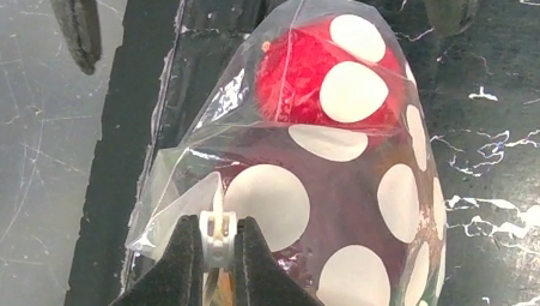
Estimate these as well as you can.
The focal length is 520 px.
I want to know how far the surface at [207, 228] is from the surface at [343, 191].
66 millimeters
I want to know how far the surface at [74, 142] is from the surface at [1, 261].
132 millimeters
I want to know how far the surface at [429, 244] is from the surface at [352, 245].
55 millimeters
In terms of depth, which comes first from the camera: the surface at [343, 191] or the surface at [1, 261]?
The surface at [343, 191]
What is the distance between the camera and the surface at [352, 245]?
178 millimeters
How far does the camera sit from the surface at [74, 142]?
438 millimeters
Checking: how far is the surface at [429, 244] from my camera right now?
218 millimeters
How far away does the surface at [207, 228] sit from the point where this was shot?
132 millimeters
